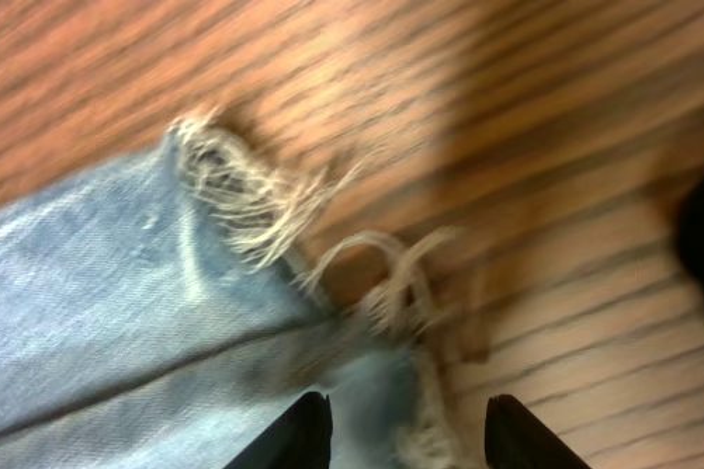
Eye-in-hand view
Q1. Checking: how far is the frayed hem at (381, 287) from my camera right now (mm)? A rough figure will do.
A1. roughly 101 millimetres

Q2. Is the frayed hem at (381, 287) left or right of the gripper, and by how much (mm)? A rough figure will do.
A2. left: 5 millimetres

Q3. Which direction along the image's vertical axis must the gripper shift to point at the frayed hem at (381, 287)?
A3. up

